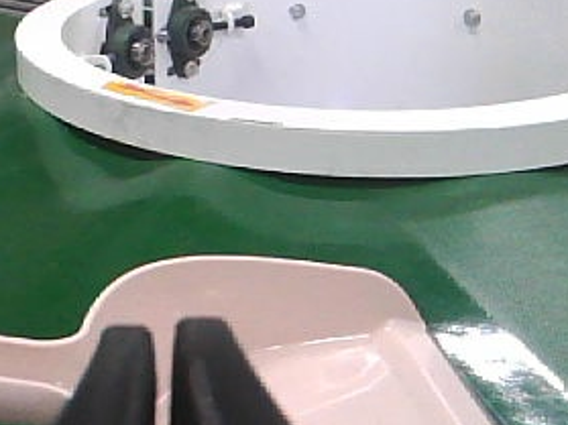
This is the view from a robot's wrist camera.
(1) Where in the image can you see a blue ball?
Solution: The camera can't see the blue ball from here.
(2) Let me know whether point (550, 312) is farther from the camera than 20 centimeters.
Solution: yes
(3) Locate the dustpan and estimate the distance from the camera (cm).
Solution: (334, 354), 44 centimeters
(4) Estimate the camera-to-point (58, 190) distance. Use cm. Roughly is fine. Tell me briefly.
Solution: That's 61 centimeters.
